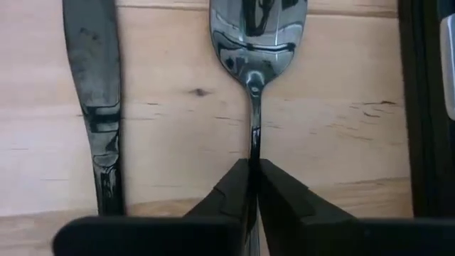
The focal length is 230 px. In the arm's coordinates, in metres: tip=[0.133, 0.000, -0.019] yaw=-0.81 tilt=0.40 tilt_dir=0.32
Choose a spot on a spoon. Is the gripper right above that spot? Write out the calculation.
Spoon: pixel (254, 43)
Going straight down, the gripper lands at: (251, 168)
Error right in the image ≈ -0.001 m
Error up in the image ≈ 0.055 m
Image right, in the arm's axes = (cos(yaw), sin(yaw)) = (cos(-0.81), sin(-0.81)) = (0.689, -0.724)
Image up, in the arm's axes = (-sin(yaw), cos(yaw)) = (0.724, 0.689)
Move = error right × image right + error up × image up = -0.001 × (0.689, -0.724) + 0.055 × (0.724, 0.689) = (0.039, 0.039) m
Goal = tip + move = (0.133, 0.000) + (0.039, 0.039) = (0.172, 0.039) m
Distance to move = √(0.039² + 0.039²) = 0.055 m
Lined up (within 0.02 m)? 0.055 ≥ 0.02, so no
